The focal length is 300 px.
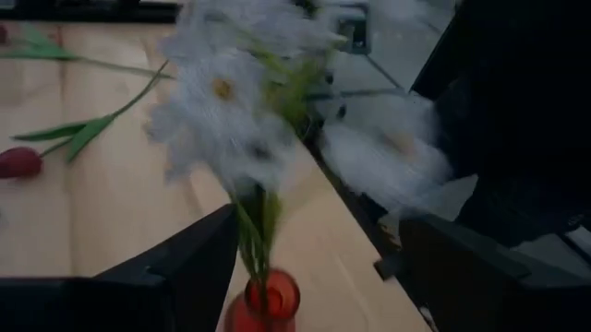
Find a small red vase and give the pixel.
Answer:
(263,300)

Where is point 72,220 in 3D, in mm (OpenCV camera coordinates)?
(-257, 60, 338)

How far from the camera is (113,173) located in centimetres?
39.3

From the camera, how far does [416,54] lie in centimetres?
346.1

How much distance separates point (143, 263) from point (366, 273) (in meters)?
0.361

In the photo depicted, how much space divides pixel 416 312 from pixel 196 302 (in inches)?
14.48

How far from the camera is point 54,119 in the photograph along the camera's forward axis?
43.0 cm

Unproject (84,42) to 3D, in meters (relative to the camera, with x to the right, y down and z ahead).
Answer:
(-0.411, -0.244, 0.571)

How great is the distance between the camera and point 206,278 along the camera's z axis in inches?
3.03

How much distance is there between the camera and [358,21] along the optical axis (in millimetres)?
1670

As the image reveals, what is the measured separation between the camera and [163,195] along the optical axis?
390 millimetres

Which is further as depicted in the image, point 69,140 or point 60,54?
point 60,54

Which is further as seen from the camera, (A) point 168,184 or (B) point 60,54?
(B) point 60,54

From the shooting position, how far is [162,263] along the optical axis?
6.4cm

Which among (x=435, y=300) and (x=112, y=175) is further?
(x=112, y=175)

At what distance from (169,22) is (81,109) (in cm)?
35.3

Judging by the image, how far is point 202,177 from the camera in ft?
1.388

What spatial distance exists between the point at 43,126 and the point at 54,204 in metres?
0.143
